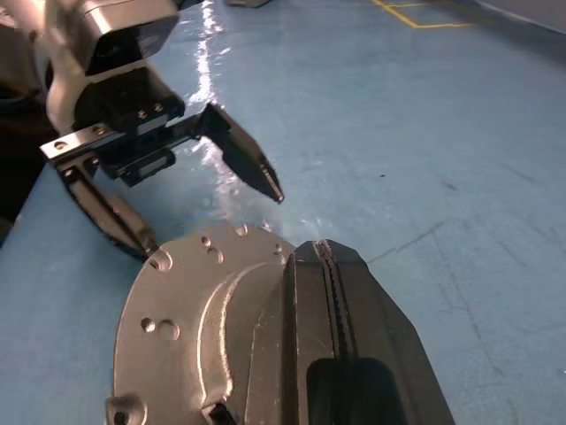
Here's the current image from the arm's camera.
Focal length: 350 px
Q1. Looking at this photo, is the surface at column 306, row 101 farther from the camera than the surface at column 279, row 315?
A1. Yes

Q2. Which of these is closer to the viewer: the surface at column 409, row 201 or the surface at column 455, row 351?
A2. surface at column 455, row 351

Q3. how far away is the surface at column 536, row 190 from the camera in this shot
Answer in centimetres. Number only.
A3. 26.2

